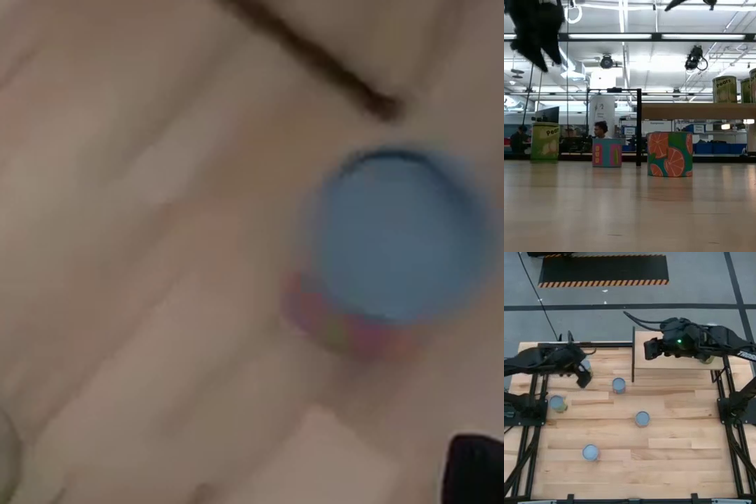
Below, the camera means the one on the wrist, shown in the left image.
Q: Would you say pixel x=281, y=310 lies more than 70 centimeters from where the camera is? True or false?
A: false
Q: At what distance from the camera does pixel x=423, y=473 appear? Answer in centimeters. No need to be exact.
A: 33
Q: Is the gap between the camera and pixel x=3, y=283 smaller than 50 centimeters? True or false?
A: true
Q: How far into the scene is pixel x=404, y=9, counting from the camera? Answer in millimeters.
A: 402
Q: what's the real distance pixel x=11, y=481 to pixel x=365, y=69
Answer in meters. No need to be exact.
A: 0.23
